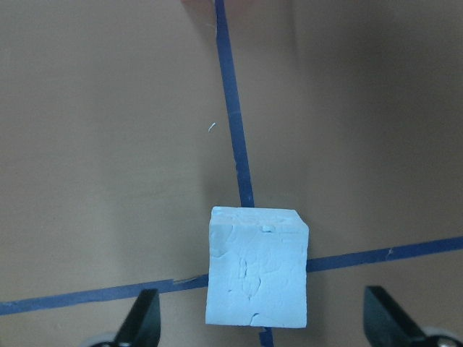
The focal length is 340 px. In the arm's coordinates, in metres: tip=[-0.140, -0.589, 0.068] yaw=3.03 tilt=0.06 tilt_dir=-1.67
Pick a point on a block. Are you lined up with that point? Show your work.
Block: at (257, 268)
Where the gripper would land: (255, 271)
Gap right in the picture ~ 0.001 m
Gap up in the picture ~ 0.002 m
Picture right, in the arm's axes = (cos(yaw), sin(yaw)) = (cos(3.03), sin(3.03)) = (-0.994, 0.111)
Picture up, in the arm's axes = (-sin(yaw), cos(yaw)) = (-0.111, -0.994)
Move = gap right * picture right + gap up * picture up = 0.001 * (-0.994, 0.111) + 0.002 * (-0.111, -0.994) = (-0.001, -0.002) m
New position = tip + move = (-0.140, -0.589) + (-0.001, -0.002) = (-0.141, -0.591) m
Distance to move = sqrt((-0.001)**2 + (-0.002)**2) = 0.002 m
Lined up (within 0.02 m)? 0.002 < 0.02, so yes
